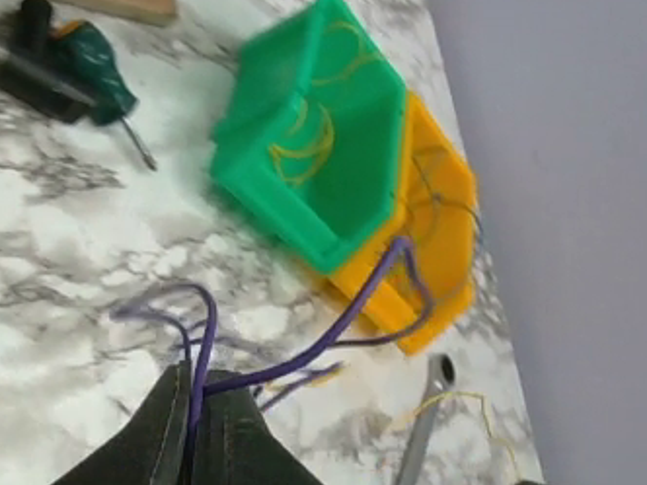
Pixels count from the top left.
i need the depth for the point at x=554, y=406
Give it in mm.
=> 881 millimetres
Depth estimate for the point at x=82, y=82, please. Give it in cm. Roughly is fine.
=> 42 centimetres
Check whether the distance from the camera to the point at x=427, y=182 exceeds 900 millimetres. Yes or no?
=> No
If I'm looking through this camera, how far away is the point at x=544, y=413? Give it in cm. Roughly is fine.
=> 88 centimetres
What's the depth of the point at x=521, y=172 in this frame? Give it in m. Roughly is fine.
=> 0.93 metres
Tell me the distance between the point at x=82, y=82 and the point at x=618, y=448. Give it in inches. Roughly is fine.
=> 27 inches
